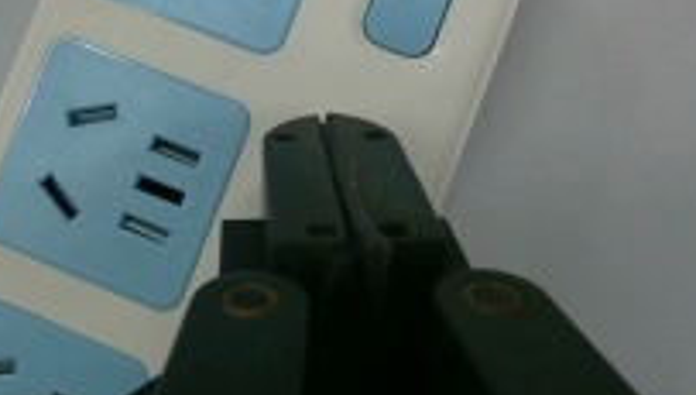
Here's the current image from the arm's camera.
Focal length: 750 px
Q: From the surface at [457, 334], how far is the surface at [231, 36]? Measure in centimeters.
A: 6.9 cm
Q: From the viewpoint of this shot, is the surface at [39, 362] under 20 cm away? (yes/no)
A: yes
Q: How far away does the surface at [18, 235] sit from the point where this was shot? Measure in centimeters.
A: 12.0 cm
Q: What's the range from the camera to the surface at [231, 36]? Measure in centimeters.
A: 11.8 cm
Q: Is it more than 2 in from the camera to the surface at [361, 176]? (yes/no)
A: yes
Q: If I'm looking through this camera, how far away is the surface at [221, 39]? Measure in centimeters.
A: 11.8 cm
